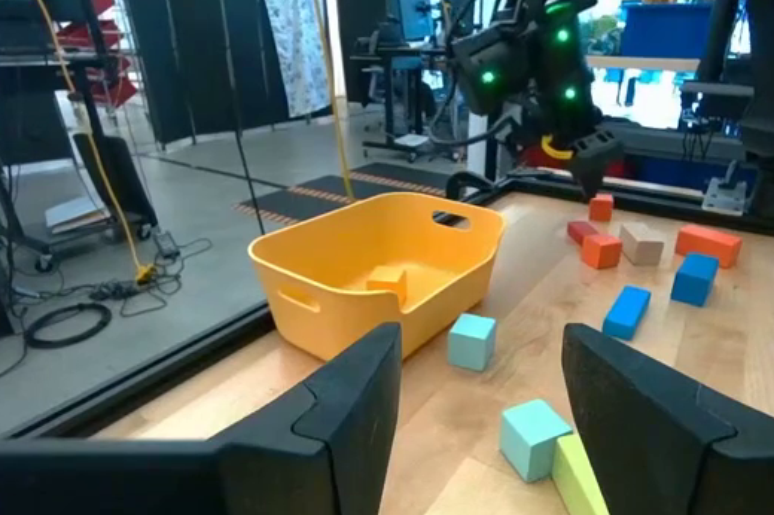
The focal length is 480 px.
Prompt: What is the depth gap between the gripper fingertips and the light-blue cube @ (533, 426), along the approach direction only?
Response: Approximately 132 mm

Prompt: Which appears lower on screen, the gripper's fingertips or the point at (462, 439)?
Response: The point at (462, 439)

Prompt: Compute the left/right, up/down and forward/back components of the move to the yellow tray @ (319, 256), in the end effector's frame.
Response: Left by 119 mm, down by 85 mm, forward by 321 mm

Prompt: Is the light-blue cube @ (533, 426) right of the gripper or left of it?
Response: Right

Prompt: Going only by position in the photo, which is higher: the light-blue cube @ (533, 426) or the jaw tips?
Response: The jaw tips

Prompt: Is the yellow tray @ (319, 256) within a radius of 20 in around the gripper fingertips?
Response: Yes

